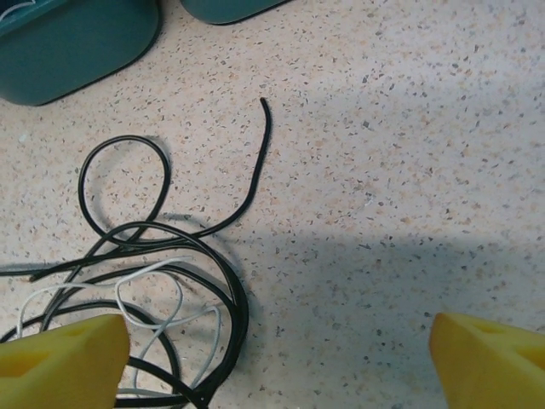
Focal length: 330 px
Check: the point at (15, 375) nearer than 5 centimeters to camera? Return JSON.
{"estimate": false}
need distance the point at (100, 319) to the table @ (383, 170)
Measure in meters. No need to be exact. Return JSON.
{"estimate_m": 0.14}
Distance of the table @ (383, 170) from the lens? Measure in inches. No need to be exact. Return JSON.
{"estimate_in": 7}
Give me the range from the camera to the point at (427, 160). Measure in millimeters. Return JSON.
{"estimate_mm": 164}
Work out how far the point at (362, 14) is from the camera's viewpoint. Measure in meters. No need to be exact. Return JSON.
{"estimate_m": 0.21}
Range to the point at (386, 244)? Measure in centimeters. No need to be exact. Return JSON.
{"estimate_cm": 15}
